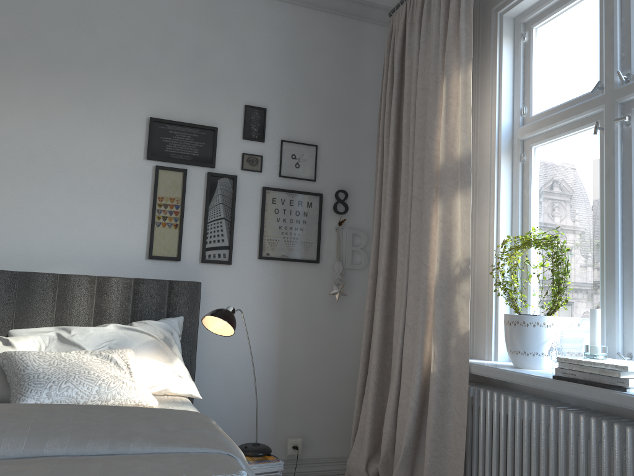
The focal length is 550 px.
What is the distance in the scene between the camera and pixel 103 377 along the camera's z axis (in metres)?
2.08

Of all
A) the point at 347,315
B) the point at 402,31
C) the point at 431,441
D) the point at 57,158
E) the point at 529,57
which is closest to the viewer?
the point at 431,441

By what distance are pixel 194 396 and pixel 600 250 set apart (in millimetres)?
1783

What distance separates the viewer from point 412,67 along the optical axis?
2900 mm

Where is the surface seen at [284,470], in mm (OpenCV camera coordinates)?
(-180, 1231, 3047)

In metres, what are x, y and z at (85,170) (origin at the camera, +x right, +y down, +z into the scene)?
(-1.19, -0.40, 2.83)

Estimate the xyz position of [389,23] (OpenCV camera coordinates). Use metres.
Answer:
(0.43, -1.31, 3.21)

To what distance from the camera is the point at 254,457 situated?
2614mm

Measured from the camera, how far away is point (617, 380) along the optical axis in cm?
167

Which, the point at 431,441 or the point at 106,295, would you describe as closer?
the point at 431,441

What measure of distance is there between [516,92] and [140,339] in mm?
2065

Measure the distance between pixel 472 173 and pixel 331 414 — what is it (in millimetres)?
1580

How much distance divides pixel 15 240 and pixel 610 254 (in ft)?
8.66

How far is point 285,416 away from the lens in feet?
10.2

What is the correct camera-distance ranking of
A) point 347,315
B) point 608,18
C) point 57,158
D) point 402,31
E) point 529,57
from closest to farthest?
point 608,18
point 529,57
point 57,158
point 402,31
point 347,315

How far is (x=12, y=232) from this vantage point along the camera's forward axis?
8.84 feet

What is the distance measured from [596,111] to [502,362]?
3.58ft

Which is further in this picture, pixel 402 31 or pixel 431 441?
pixel 402 31

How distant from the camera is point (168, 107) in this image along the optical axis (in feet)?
9.86

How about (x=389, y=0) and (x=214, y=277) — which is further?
(x=389, y=0)

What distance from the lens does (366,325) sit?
9.73ft

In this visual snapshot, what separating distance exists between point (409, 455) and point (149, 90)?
227 cm

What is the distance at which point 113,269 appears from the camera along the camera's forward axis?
284cm
